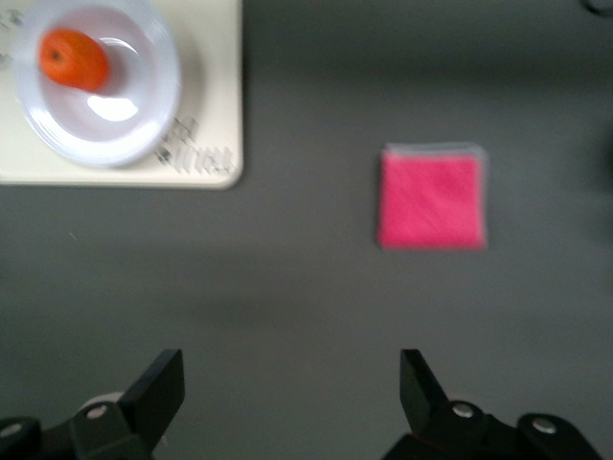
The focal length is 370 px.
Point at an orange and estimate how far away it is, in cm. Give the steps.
Position in the image: (71, 57)
Edge pixels: (67, 85), (81, 32)
Size in the image = √((81 − 67)² + (85 − 32)²) = 55 px
Real size ≈ 6.3 cm
Distance from the camera = focal length × real size ÷ size in the image = 370 × 6.3 ÷ 55 = 42.4 cm
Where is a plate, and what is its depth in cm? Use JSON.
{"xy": [113, 126], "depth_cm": 49.6}
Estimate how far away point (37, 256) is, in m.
0.540
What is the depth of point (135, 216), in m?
0.512
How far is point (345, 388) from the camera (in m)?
0.511
